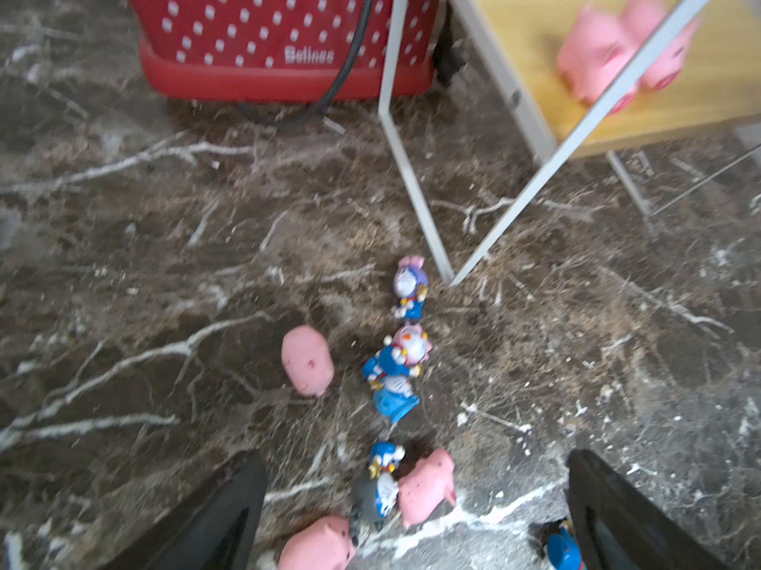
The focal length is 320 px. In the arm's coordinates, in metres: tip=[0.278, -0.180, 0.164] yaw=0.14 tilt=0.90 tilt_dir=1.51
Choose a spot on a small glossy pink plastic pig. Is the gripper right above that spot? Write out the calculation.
Small glossy pink plastic pig: at (600, 48)
Spot straight below the gripper: (364, 445)
Offset right in the picture ≈ 0.086 m
Offset up in the picture ≈ 0.167 m
Picture right, in the arm's axes = (cos(yaw), sin(yaw)) = (cos(0.14), sin(0.14)) = (0.990, 0.140)
Picture up, in the arm's axes = (-sin(yaw), cos(yaw)) = (-0.140, 0.990)
Move = offset right × picture right + offset up × picture up = 0.086 × (0.990, 0.140) + 0.167 × (-0.140, 0.990) = (0.062, 0.177) m
New position = tip + move = (0.278, -0.180) + (0.062, 0.177) = (0.340, -0.003) m
Length of the move = √(0.062² + 0.177²) = 0.188 m
Lined up (within 0.02 m)? 0.188 ≥ 0.02, so no
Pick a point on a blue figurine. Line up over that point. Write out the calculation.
Blue figurine: at (409, 281)
Spot straight below the gripper: (364, 445)
Offset right in the picture ≈ 0.027 m
Offset up in the picture ≈ 0.114 m
Picture right, in the arm's axes = (cos(yaw), sin(yaw)) = (cos(0.14), sin(0.14)) = (0.990, 0.140)
Picture up, in the arm's axes = (-sin(yaw), cos(yaw)) = (-0.140, 0.990)
Move = offset right × picture right + offset up × picture up = 0.027 × (0.990, 0.140) + 0.114 × (-0.140, 0.990) = (0.011, 0.117) m
New position = tip + move = (0.278, -0.180) + (0.011, 0.117) = (0.289, -0.063) m
Length of the move = √(0.011² + 0.117²) = 0.118 m
Lined up before the move (within 0.02 m)? 0.118 ≥ 0.02, so no
